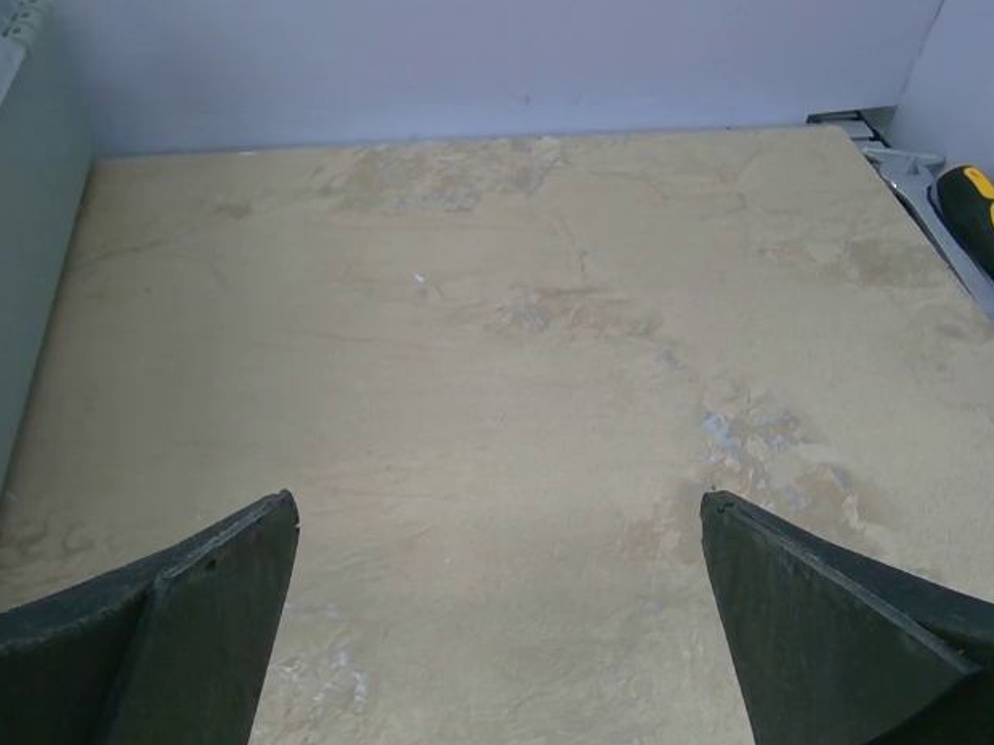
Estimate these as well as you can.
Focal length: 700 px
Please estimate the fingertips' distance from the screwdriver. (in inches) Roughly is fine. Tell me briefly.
It measures 16 inches.
